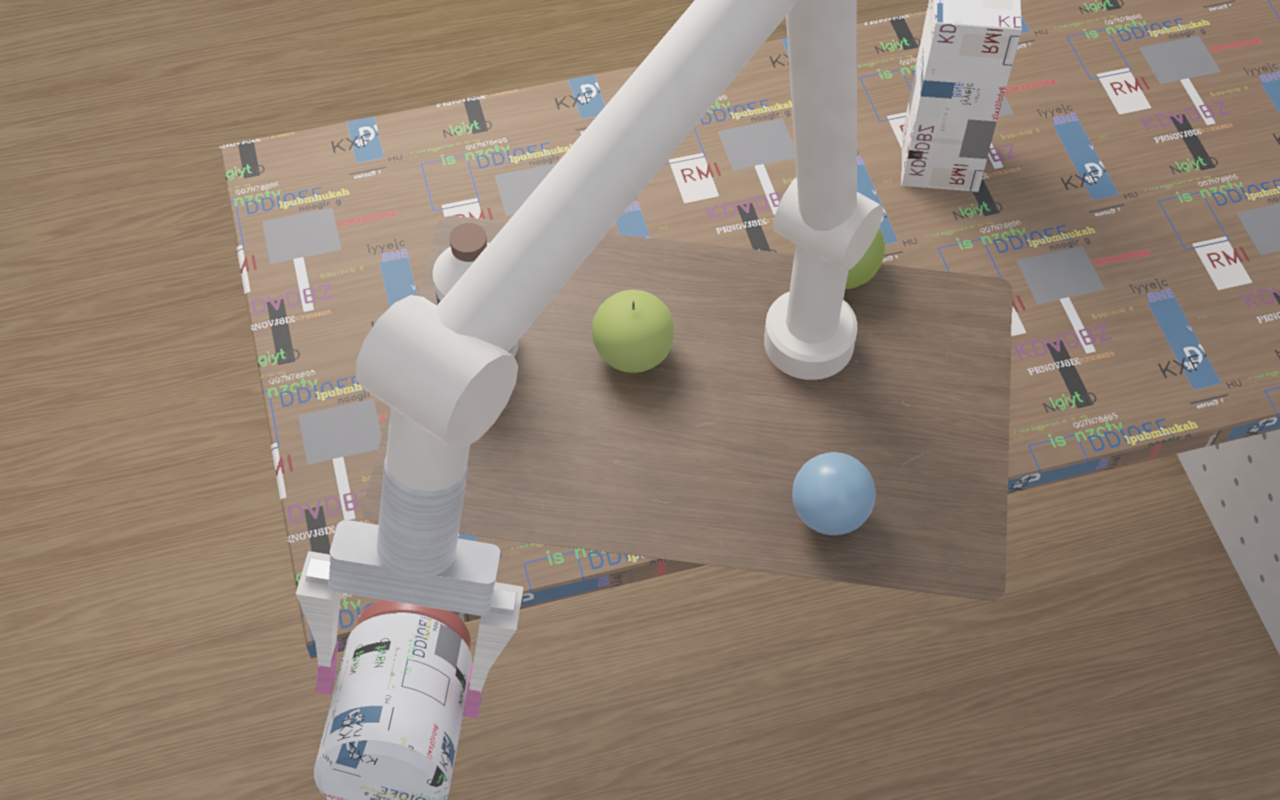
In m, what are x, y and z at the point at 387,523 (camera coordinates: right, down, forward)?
(-0.147, 0.072, 0.979)

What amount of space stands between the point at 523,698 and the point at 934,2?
110.7cm

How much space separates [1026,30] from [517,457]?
0.704m

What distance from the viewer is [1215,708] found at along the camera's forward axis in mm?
2166

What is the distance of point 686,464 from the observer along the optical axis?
1417mm

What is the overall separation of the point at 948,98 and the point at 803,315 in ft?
0.805

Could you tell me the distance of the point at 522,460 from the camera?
55.82 inches

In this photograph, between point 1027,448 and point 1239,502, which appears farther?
point 1239,502

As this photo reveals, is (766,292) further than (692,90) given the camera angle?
Yes

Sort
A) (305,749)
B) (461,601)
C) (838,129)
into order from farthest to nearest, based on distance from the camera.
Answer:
(305,749), (838,129), (461,601)

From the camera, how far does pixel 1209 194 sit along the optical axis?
1.581 meters

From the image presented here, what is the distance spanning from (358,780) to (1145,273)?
2.836ft

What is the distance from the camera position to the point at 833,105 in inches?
45.26

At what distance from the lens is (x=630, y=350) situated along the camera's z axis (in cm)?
142.0

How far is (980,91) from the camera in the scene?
1.470 meters

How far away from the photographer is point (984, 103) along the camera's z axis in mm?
1482

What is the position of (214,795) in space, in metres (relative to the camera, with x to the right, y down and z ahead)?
(-0.529, 0.492, 2.096)
